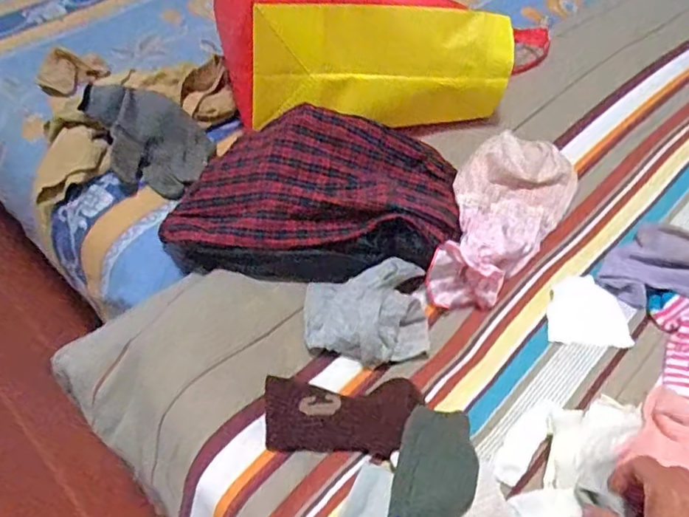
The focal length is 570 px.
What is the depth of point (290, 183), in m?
0.54
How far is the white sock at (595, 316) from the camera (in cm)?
55.4
